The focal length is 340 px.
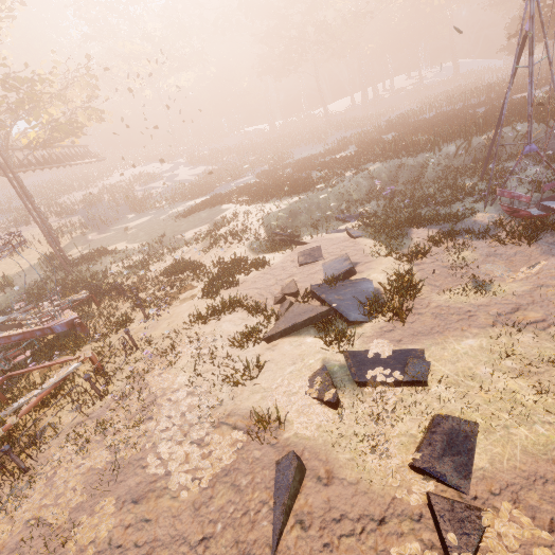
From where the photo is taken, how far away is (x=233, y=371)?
8084mm

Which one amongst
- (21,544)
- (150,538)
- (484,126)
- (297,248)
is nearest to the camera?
(150,538)

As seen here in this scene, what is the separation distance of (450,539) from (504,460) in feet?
4.63

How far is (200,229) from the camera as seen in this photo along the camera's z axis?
2082 cm

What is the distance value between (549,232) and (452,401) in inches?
293

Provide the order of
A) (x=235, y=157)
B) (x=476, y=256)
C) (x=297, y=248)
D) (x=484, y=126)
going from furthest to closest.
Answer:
(x=235, y=157)
(x=484, y=126)
(x=297, y=248)
(x=476, y=256)

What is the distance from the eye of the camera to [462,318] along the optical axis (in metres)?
7.37

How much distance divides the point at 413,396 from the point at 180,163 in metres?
52.9

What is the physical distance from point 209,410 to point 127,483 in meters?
1.89

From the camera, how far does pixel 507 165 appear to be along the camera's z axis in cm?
1534

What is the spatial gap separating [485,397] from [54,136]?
35575mm

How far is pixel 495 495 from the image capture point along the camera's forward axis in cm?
411

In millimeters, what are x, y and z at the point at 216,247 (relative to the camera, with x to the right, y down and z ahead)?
(-3071, -1483, 17355)

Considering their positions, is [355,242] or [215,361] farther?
[355,242]

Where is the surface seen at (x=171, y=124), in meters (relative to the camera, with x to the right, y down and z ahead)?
(-17.89, -25.62, 59.09)

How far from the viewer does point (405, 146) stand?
22701 millimetres

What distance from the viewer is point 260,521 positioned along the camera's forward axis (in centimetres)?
474

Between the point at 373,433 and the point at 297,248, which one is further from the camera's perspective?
the point at 297,248

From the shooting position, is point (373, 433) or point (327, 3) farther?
point (327, 3)

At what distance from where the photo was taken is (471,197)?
45.6ft

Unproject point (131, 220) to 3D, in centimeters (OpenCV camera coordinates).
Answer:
(-1401, -537, 3336)

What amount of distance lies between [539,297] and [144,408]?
29.5ft

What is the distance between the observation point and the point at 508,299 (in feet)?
24.6
